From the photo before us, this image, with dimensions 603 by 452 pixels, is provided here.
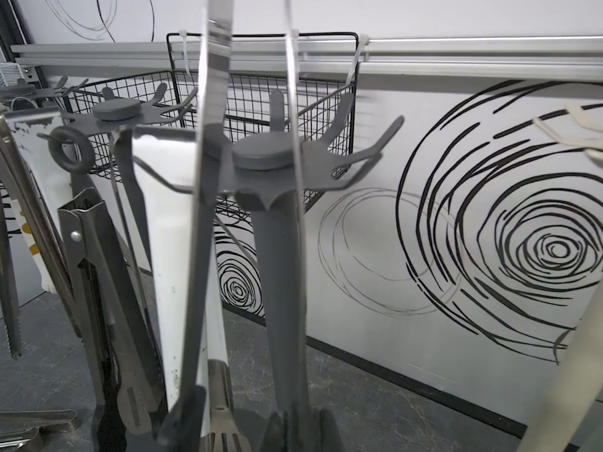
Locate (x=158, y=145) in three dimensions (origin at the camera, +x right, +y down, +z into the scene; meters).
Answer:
(-0.051, -0.027, 0.122)

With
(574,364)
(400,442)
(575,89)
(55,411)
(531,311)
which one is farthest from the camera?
(55,411)

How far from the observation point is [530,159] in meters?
0.34

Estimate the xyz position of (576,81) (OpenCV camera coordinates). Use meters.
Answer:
(0.237, -0.116, 0.298)

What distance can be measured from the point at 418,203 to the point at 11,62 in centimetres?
76.2

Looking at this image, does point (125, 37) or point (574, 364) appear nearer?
point (574, 364)

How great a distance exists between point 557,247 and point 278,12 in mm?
390

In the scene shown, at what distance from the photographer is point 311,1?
37.0cm

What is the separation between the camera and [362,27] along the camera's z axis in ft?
1.16

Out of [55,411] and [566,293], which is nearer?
[566,293]

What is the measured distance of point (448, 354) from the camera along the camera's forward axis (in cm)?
48.5

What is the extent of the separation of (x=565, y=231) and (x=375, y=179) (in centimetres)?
20.5

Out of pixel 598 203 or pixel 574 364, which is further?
pixel 598 203

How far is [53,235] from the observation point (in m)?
0.30

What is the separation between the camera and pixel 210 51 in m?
0.07

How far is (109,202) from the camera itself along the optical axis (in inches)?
7.73

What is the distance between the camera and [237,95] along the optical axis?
457mm

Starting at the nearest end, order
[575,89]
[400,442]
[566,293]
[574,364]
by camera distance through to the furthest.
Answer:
[574,364] < [575,89] < [566,293] < [400,442]

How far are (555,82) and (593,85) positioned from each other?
2.7 centimetres

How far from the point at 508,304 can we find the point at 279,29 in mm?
412

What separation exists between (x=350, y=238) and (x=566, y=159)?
0.844 feet

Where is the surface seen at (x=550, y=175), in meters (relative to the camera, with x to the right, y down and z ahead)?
(0.246, -0.046, 0.339)

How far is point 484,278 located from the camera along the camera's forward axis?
417 mm
